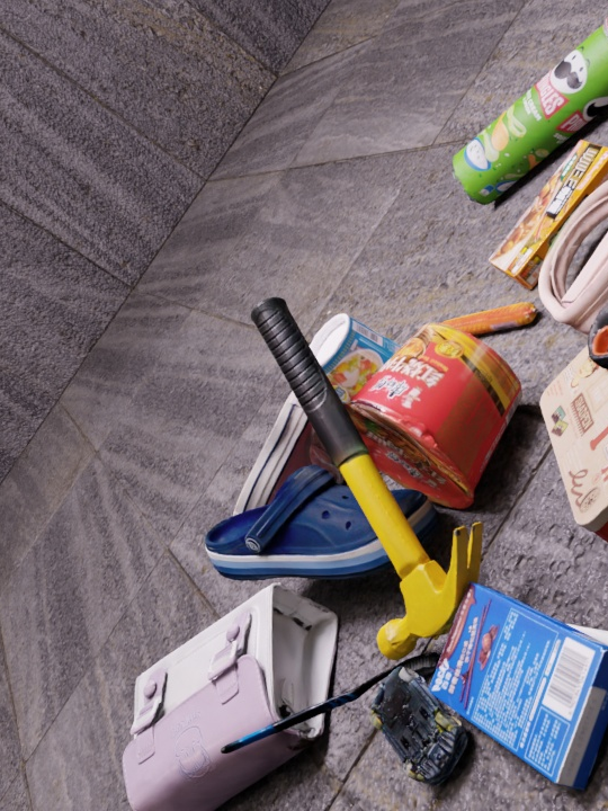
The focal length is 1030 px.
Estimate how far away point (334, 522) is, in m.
0.867
